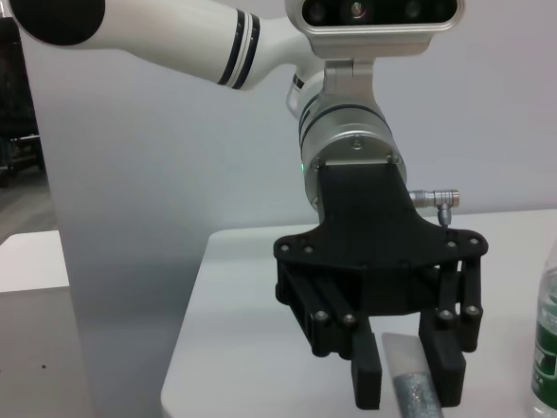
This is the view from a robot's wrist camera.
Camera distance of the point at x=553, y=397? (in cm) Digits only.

36.8

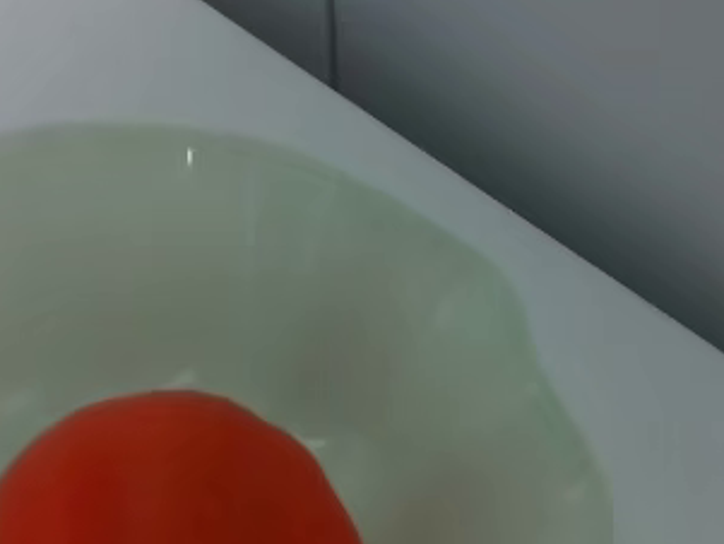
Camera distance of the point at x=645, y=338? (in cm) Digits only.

39.6

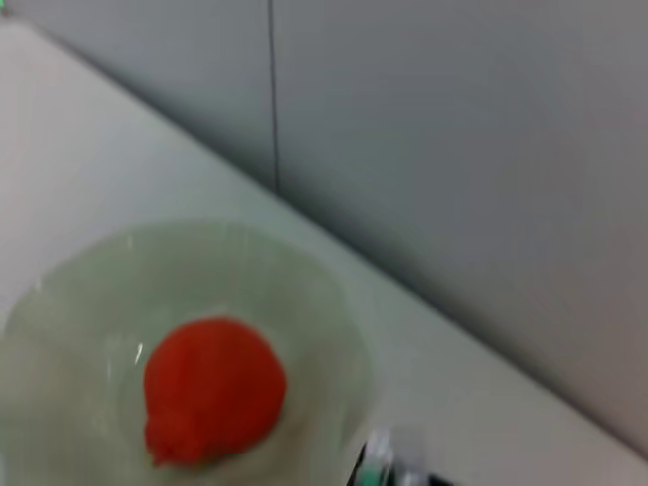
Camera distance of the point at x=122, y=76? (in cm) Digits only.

63.7

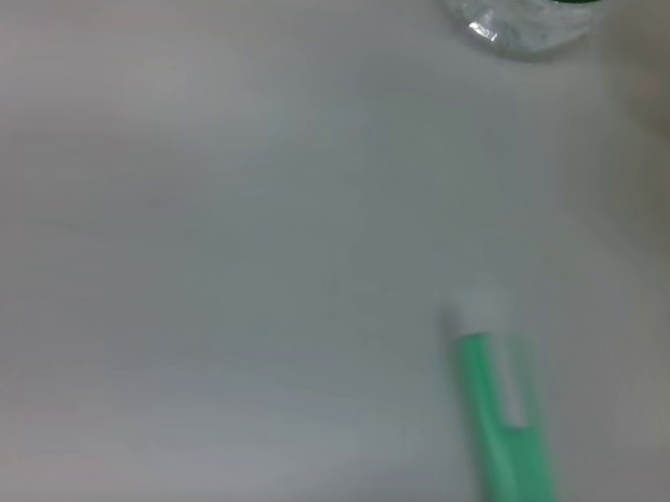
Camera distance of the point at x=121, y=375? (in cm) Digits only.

18.6

